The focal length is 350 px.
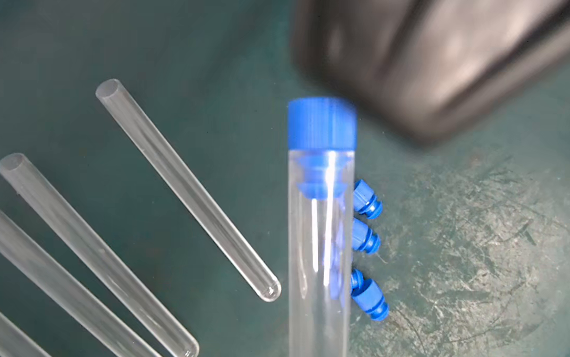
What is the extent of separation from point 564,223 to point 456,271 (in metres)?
0.071

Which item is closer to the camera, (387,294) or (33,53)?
(387,294)

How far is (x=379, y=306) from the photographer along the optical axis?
7.31 inches

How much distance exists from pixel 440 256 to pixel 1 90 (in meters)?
0.273

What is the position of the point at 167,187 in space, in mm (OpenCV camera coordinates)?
(-67, 6, 214)

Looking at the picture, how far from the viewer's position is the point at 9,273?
21.6 centimetres

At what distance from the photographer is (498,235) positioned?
196 millimetres

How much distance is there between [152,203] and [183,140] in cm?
3.9

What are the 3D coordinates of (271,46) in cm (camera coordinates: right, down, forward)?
(-0.6, -7.1, 21.9)

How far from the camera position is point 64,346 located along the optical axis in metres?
0.208

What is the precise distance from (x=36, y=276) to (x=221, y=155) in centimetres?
12.5

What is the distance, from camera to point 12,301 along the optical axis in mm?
214

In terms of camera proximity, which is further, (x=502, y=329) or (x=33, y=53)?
(x=33, y=53)

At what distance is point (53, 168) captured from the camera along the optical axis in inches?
8.71

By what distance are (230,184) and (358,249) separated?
0.271 feet

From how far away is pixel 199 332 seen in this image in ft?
0.667

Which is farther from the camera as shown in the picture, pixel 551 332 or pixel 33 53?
pixel 33 53

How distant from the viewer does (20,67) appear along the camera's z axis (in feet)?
0.753

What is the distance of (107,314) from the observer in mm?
208

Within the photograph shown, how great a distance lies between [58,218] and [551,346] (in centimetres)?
30.1

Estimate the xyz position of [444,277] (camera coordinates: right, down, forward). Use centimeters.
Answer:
(9.5, 5.5, 19.6)
